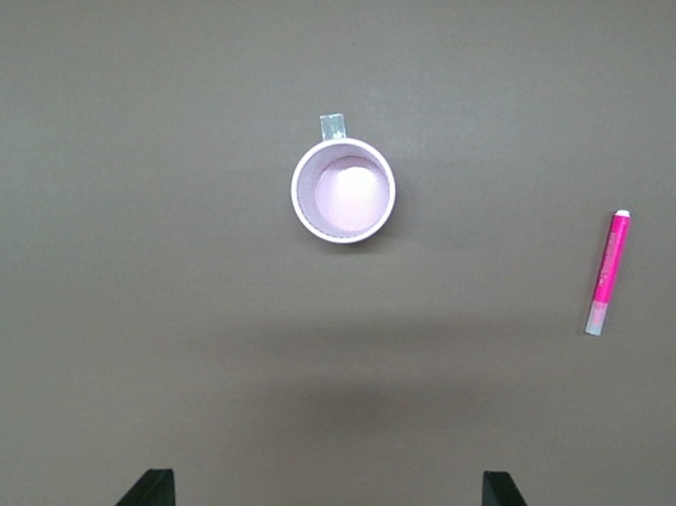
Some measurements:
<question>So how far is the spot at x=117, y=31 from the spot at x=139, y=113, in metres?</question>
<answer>They're about 0.083 metres apart.</answer>
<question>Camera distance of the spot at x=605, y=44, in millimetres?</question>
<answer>It's roughly 509 millimetres from the lens.</answer>
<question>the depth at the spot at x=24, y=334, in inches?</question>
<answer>23.5 inches.</answer>
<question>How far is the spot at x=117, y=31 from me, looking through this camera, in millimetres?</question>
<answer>I'd estimate 554 millimetres.</answer>
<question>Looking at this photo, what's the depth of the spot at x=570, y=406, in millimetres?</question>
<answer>Around 545 millimetres.</answer>
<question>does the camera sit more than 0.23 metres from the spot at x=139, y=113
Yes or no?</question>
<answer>Yes.</answer>
